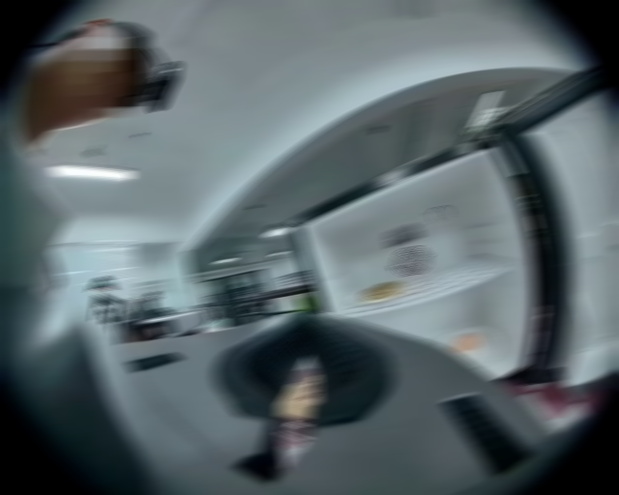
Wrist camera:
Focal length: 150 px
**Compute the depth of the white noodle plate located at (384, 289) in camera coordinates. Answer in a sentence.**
The white noodle plate located at (384, 289) sits about 30.1 cm away.

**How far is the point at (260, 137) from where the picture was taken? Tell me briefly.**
Depth: 137.7 cm.

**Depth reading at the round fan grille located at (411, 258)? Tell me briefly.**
Close to 34.3 cm.

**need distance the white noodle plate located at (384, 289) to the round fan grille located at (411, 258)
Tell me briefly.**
approx 12.8 cm

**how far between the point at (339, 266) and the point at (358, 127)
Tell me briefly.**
Looks like 132.9 cm.

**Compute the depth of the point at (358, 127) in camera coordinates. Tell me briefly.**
About 105.1 cm from the camera.

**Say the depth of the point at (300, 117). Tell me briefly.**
Approximately 112.9 cm.

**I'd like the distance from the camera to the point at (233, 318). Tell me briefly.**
81.9 cm, roughly.

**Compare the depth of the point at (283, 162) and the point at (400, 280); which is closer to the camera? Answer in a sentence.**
The point at (400, 280) is in front.

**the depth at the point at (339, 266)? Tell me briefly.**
36.5 cm, roughly.

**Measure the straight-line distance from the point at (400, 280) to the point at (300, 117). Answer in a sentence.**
It's about 154.7 cm.

